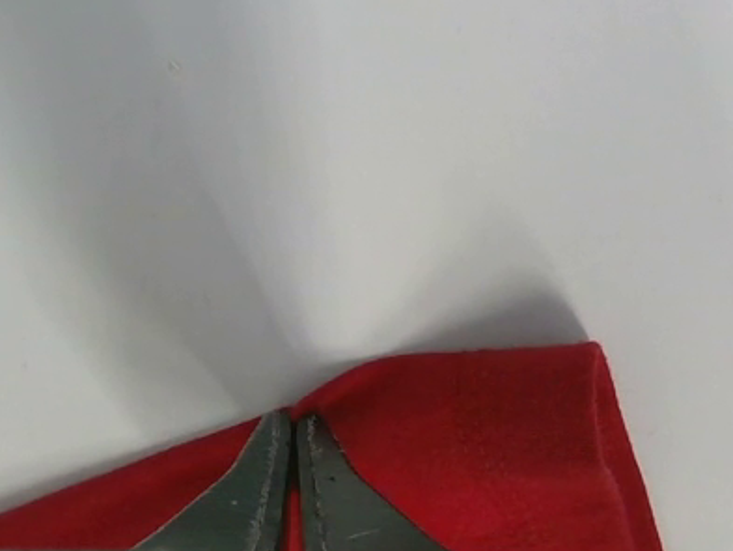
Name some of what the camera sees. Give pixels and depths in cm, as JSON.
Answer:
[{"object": "dark red shirt", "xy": [497, 452], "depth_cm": 14.3}]

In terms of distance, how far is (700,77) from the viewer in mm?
122

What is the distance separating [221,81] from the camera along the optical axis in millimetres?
114

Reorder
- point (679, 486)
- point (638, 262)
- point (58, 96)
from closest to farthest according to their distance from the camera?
point (58, 96) < point (638, 262) < point (679, 486)

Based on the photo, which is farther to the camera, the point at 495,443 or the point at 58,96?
the point at 495,443

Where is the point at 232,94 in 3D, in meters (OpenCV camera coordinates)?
(-0.021, -0.028, 0.115)

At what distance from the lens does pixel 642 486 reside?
0.15m

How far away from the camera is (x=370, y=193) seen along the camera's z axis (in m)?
0.12

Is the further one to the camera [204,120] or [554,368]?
[554,368]

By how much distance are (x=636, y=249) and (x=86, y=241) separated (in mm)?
97

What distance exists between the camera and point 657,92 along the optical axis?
0.12 m

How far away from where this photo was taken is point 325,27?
112 millimetres

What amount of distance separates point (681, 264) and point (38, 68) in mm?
114

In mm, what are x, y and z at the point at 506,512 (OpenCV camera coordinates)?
(28, 48, 148)

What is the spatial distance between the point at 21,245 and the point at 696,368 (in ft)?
0.43

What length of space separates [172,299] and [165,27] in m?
0.05

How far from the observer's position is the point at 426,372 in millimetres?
141

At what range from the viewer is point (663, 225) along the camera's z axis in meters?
0.13
